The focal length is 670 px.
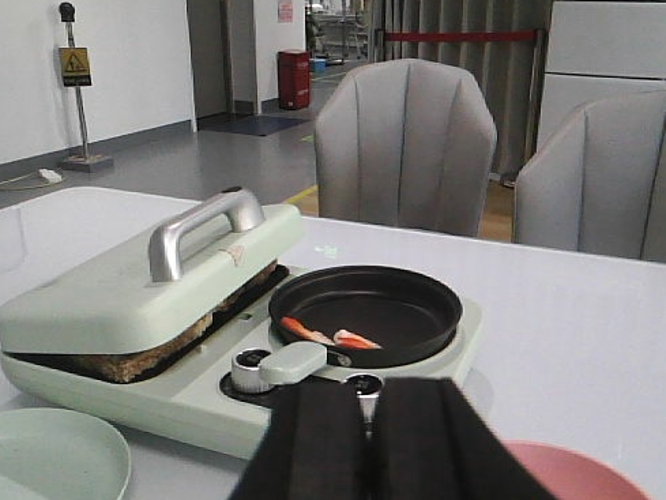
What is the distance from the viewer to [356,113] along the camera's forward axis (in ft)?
6.03

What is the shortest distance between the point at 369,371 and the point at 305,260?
0.39 metres

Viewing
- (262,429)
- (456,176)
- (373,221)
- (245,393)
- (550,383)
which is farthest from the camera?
(373,221)

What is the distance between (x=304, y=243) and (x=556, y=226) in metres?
0.59

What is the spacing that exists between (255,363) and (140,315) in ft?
0.28

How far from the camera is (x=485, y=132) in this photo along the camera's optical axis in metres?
1.70

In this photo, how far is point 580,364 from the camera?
626 mm

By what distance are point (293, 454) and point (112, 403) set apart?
1.453 ft

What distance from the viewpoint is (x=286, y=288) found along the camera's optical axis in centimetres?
60.3

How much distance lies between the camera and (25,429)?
1.713 feet

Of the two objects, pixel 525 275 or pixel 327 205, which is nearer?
pixel 525 275

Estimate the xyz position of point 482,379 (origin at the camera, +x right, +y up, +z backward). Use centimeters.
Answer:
(13.5, -11.7, -60.3)

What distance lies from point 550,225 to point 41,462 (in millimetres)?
1032

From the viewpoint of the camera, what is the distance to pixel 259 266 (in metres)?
0.58

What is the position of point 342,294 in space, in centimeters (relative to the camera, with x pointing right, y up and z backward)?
(0.9, -4.3, -63.3)

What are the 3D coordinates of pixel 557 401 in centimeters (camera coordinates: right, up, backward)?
(19.2, -12.9, -57.1)

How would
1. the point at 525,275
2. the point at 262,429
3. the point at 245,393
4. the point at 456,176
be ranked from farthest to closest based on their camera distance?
the point at 456,176 > the point at 525,275 > the point at 245,393 > the point at 262,429

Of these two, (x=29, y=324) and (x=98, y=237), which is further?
(x=98, y=237)

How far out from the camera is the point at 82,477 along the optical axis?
48.1cm

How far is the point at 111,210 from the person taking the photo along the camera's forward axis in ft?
3.54

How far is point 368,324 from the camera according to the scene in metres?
0.58

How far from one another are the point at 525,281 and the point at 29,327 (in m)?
0.55

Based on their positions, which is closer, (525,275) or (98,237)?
(525,275)
